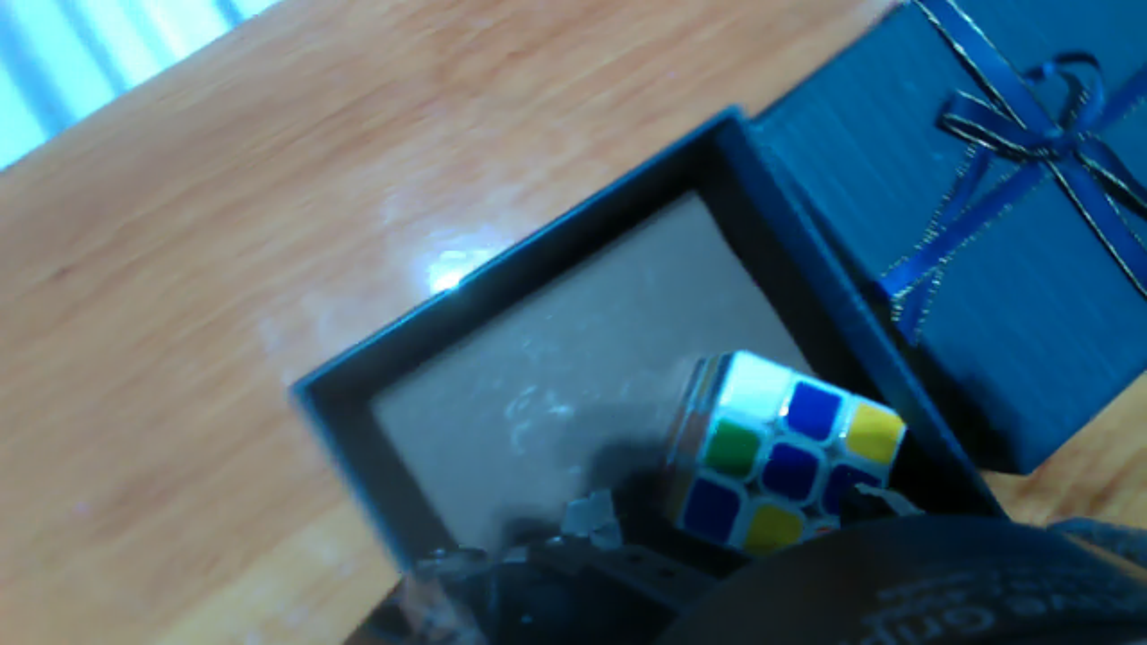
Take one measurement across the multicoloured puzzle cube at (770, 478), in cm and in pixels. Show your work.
True size ≈ 5.4 cm
Edge pixels: (742, 549), (810, 378)
Apparent size = √((810 - 742)² + (549 - 378)²) = 184 px
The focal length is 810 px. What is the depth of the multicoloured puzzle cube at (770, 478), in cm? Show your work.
Depth = focal length × true size / apparent size = 810 × 5.4 / 184 = 23.8 cm
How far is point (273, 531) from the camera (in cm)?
28.4
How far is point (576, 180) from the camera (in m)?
0.30
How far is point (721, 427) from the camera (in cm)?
23.7
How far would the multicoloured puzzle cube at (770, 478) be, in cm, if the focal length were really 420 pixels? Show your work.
Depth = focal length × true size / apparent size = 420 × 5.4 / 184 = 12.3 cm
